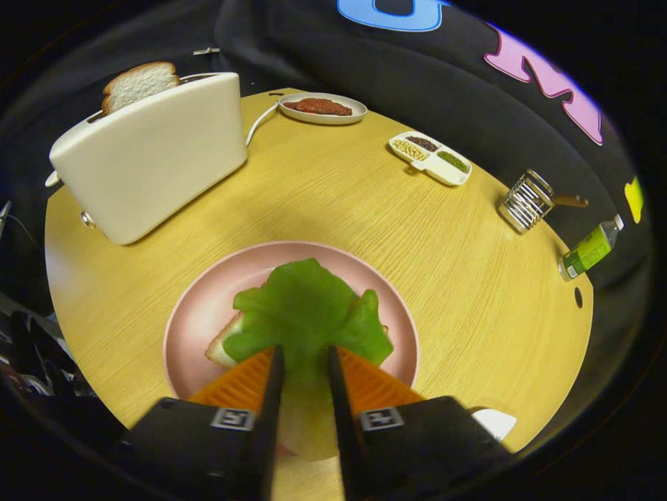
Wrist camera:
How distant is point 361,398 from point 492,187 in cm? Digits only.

49.4

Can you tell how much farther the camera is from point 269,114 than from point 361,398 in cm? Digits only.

33.6

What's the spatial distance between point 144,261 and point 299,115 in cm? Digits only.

39.4

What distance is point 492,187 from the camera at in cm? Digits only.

38.9

